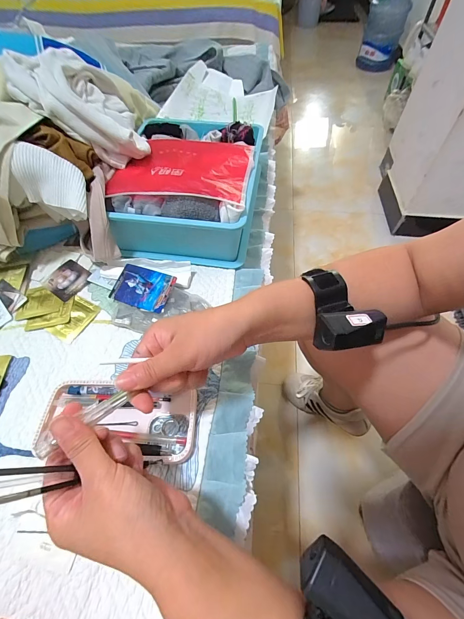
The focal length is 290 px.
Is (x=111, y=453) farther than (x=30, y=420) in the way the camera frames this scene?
No

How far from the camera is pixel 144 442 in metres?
0.309

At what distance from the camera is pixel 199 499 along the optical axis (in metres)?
0.284

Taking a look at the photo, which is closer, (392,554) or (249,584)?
(249,584)

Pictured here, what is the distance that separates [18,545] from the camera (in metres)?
0.266

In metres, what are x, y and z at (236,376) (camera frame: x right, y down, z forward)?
(0.006, 0.084, 0.365)

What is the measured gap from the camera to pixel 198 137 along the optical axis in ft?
1.848

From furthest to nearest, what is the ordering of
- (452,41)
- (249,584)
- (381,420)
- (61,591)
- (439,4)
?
1. (439,4)
2. (452,41)
3. (381,420)
4. (61,591)
5. (249,584)

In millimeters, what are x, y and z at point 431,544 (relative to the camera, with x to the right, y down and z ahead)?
(270, 317, 391)

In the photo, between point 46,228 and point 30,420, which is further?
point 46,228

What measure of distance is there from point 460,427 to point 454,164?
878 mm

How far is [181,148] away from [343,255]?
2.722 feet

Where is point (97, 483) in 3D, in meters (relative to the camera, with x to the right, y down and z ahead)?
(-0.089, 0.115, 0.191)

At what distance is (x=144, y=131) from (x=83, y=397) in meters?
0.497

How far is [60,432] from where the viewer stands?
205 millimetres

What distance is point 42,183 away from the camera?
0.380 m

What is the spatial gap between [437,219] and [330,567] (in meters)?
1.235

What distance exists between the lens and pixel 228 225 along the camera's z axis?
39.6cm

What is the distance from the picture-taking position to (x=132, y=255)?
471mm

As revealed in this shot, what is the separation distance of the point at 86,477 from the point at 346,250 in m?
1.138

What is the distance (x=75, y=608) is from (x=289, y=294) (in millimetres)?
331

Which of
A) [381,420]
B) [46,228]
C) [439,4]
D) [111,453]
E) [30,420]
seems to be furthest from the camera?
[439,4]

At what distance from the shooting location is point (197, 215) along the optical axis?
1.314ft
